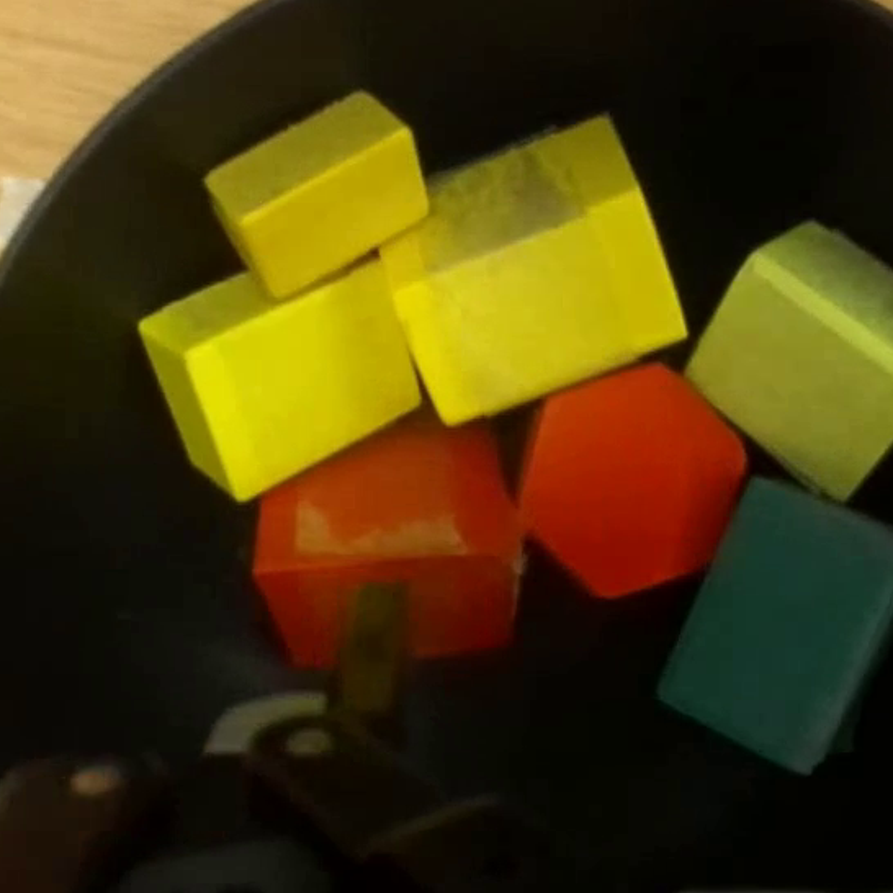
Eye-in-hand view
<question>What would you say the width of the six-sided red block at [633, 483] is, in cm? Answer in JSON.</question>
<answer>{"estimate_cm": 3.8}</answer>
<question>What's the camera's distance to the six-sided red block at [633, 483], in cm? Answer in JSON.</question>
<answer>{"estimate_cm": 19.6}</answer>
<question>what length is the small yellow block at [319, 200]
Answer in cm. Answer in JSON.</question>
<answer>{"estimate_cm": 2.9}</answer>
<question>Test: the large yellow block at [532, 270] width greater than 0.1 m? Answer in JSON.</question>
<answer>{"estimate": false}</answer>
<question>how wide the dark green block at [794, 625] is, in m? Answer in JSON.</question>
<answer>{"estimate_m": 0.030}</answer>
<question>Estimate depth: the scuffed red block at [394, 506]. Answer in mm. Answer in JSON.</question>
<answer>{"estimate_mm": 188}</answer>
